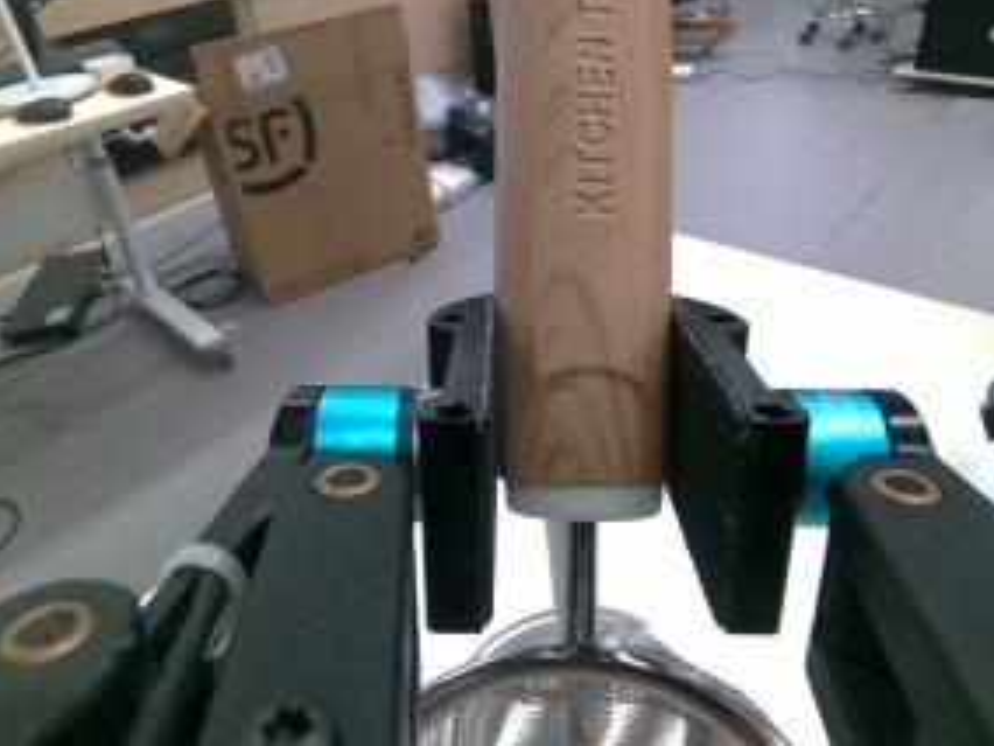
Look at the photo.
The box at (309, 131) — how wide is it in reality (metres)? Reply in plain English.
My estimate is 0.53 m.
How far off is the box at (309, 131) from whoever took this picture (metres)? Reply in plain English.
Roughly 1.82 m from the viewpoint.
